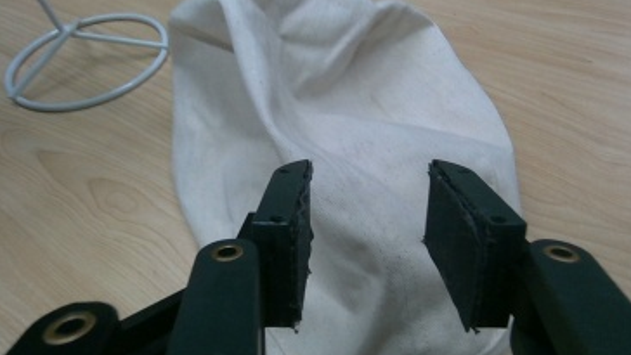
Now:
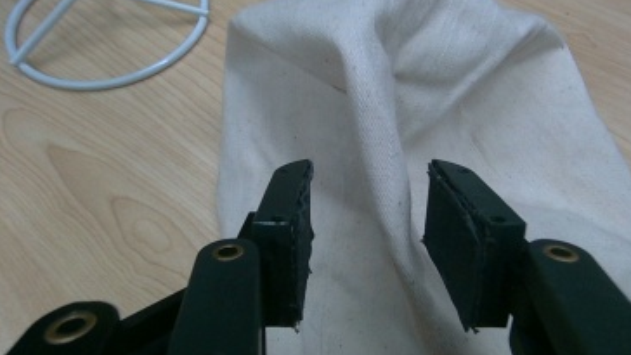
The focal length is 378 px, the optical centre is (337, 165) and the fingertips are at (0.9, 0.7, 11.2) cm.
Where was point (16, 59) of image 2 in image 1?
[13, 93]
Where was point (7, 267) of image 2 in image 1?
[2, 238]
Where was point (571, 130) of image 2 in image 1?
[442, 78]
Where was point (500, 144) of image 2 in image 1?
[392, 98]
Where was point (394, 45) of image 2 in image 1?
[275, 13]
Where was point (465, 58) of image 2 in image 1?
[336, 24]
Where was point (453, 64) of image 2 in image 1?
[328, 29]
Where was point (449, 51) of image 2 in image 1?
[323, 19]
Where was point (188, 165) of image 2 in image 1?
[150, 150]
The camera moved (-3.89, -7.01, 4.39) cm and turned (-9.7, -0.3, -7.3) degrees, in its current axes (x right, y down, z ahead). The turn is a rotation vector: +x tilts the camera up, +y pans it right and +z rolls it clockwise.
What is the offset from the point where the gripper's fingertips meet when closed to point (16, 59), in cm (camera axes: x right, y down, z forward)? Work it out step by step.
Match in image 1: (13, 93)
Lens distortion: small
Without the rotation = (13, 93) rotated by (9.7, 0.3, 7.3) degrees = (14, -19)
Parallax in y = -19 - 59 = -78 px
Pixels from centre = -19 - 165 = -184 px
Depth = (focal length * move down - pixels from centre * move ahead) / parallax = (378 * (-7.01) - (-184) * 4.39) / (-78) = (-2649.78 - (-807.76)) / (-78) = -1842.02 / (-78) = 23.6 cm
Right of the camera ~ -20.2 cm
Down from the camera ~ -6.7 cm
Offset = (right, down, depth) - fingertips = (-20.2, -6.7, 23.6) - (0.9, 0.7, 11.2) = (-21.1, -7.4, 12.4) cm
Between the fingers? no
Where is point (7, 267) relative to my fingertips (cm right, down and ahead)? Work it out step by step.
Match in image 1: (2, 238)
Lens distortion: small
Without the rotation = (2, 238) rotated by (9.7, 0.3, 7.3) degrees = (6, 131)
Parallax in y = 131 - 267 = -136 px
Pixels from centre = 131 - 165 = -34 px
Depth = (focal length * move down - pixels from centre * move ahead) / parallax = (378 * (-7.01) - (-34) * 4.39) / (-136) = (-2649.78 - (-149.26)) / (-136) = -2500.52 / (-136) = 18.4 cm
Right of the camera = (x - centre x) * depth / focal length = (7 - 337) * 18.4 / 378 = -16.1 cm
Down from the camera = (y - centre y) * depth / focal length = (267 - 165) * 18.4 / 378 = 5.0 cm
Offset = (right, down, depth) - fingertips = (-16.1, 5.0, 18.4) - (0.9, 0.7, 11.2) = (-17.0, 4.3, 7.2) cm
Between the fingers? no
